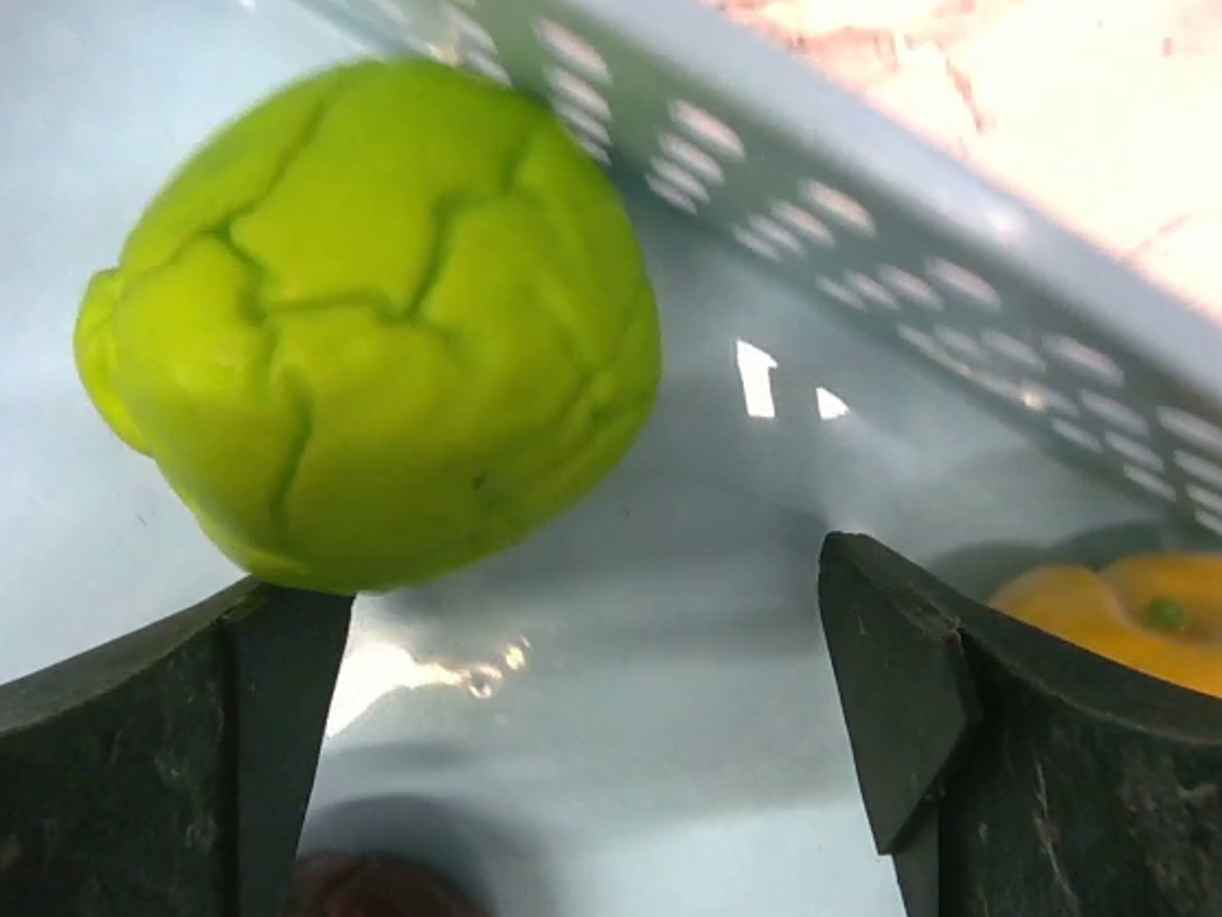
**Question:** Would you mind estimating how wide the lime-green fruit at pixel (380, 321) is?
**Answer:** ~6 centimeters

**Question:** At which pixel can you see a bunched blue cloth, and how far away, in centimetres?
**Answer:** Can't see any bunched blue cloth

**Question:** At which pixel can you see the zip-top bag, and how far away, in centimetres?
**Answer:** Not in frame

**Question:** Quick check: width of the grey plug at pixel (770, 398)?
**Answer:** Not in this picture

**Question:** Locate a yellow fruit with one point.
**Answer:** (1159, 617)

